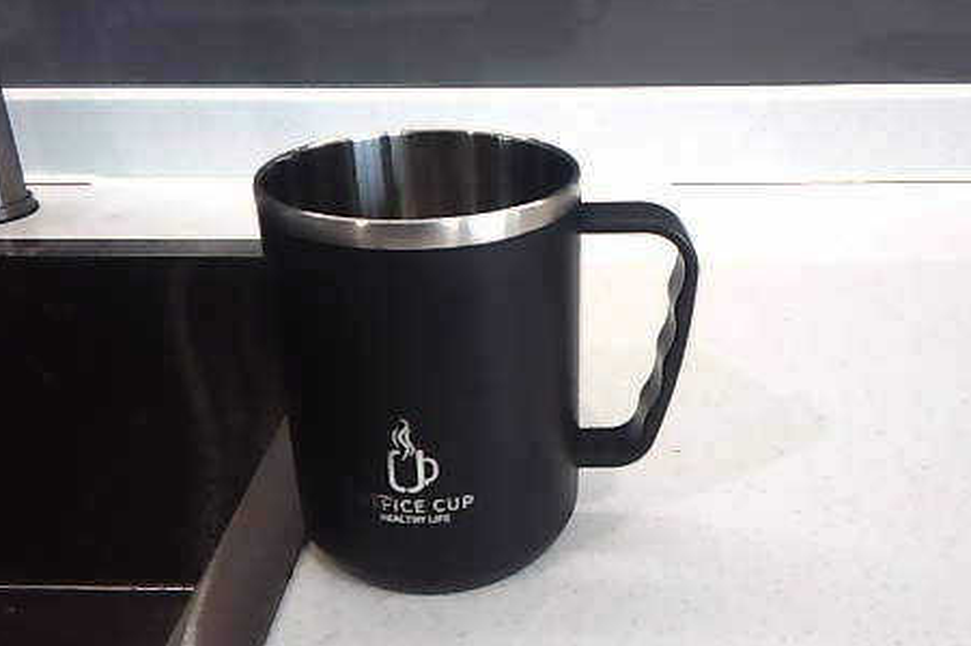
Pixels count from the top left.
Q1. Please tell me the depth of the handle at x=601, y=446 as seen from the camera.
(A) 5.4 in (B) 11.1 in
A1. B

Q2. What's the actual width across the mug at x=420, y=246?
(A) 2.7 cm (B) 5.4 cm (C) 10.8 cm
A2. C

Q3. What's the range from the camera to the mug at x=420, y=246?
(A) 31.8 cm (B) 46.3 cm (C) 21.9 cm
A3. C

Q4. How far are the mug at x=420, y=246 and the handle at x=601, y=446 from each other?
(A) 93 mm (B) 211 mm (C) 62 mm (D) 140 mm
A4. A

